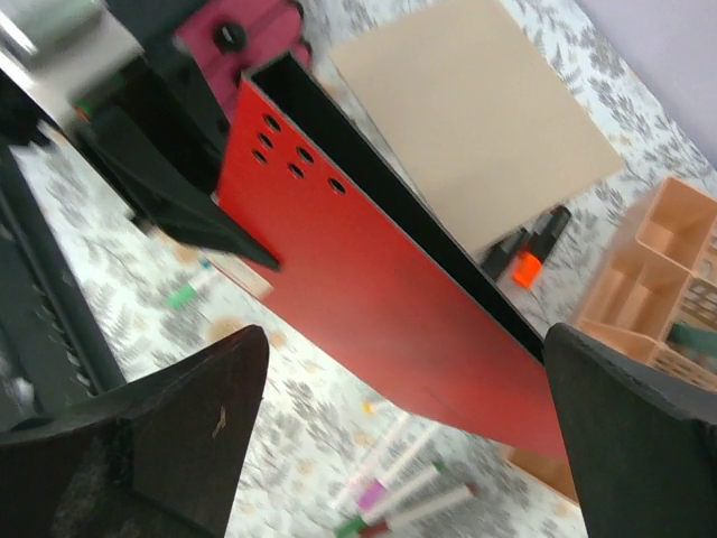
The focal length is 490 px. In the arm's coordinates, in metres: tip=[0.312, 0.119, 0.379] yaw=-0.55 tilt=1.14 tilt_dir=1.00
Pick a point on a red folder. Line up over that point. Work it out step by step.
Red folder: pixel (384, 294)
Spot straight below the gripper: (396, 374)
Offset right in the picture ≈ -0.006 m
Offset up in the picture ≈ 0.034 m
Picture right, in the arm's axes = (cos(yaw), sin(yaw)) = (cos(-0.55), sin(-0.55)) = (0.853, -0.523)
Picture up, in the arm's axes = (-sin(yaw), cos(yaw)) = (0.523, 0.853)
Move = offset right × picture right + offset up × picture up = -0.006 × (0.853, -0.523) + 0.034 × (0.523, 0.853) = (0.013, 0.032) m
New position = tip + move = (0.312, 0.119) + (0.013, 0.032) = (0.325, 0.151) m
Length of the move = √(0.013² + 0.032²) = 0.035 m
Already lined up (within 0.02 m)? 0.035 ≥ 0.02, so no
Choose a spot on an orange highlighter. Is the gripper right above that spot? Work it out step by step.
Orange highlighter: pixel (550, 226)
Spot straight below the gripper: (396, 374)
Offset right in the picture ≈ 0.176 m
Offset up in the picture ≈ 0.171 m
Picture right, in the arm's axes = (cos(yaw), sin(yaw)) = (cos(-0.55), sin(-0.55)) = (0.853, -0.523)
Picture up, in the arm's axes = (-sin(yaw), cos(yaw)) = (0.523, 0.853)
Move = offset right × picture right + offset up × picture up = 0.176 × (0.853, -0.523) + 0.171 × (0.523, 0.853) = (0.240, 0.054) m
New position = tip + move = (0.312, 0.119) + (0.240, 0.054) = (0.552, 0.173) m
Length of the move = √(0.240² + 0.054²) = 0.246 m
Lined up (within 0.02 m)? 0.246 ≥ 0.02, so no
